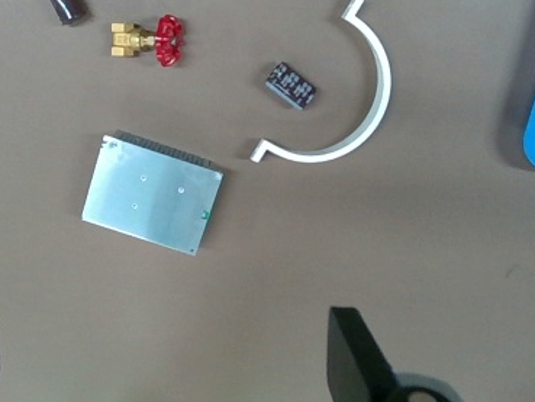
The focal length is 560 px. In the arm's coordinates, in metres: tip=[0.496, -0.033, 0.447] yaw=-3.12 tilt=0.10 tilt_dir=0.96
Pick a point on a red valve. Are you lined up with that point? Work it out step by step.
Red valve: at (168, 38)
Going straight down, the gripper lands at: (212, 112)
Error right in the picture ≈ -0.040 m
Error up in the picture ≈ 0.081 m
Picture right, in the arm's axes = (cos(yaw), sin(yaw)) = (cos(-3.12), sin(-3.12)) = (-1.000, -0.022)
Picture up, in the arm's axes = (-sin(yaw), cos(yaw)) = (0.022, -1.000)
Move = error right × picture right + error up × picture up = -0.040 × (-1.000, -0.022) + 0.081 × (0.022, -1.000) = (0.042, -0.080) m
New position = tip + move = (0.496, -0.033) + (0.042, -0.080) = (0.538, -0.113) m
Length of the move = √(0.042² + (-0.080)²) = 0.090 m
Lined up (within 0.02 m)? 0.090 ≥ 0.02, so no
